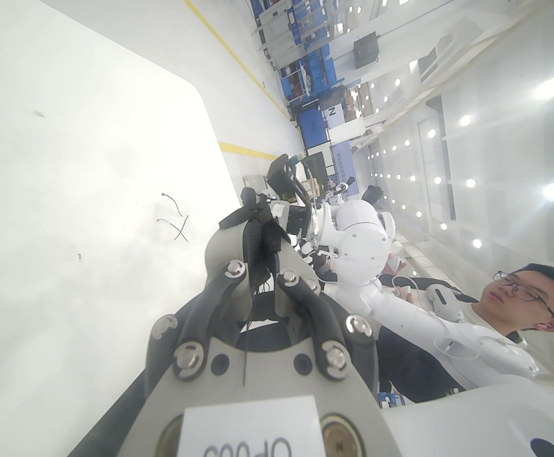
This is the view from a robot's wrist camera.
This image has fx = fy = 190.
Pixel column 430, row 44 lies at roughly 439 cm from the camera.
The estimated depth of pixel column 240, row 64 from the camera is 293 cm.
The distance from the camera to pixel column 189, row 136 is 55 cm.
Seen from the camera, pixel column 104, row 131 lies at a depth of 34 cm.
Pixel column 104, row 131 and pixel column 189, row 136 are 24 cm apart.
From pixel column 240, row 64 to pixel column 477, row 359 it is 382 cm.
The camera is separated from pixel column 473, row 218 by 460 cm.
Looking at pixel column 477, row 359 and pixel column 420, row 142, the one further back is pixel column 420, row 142.
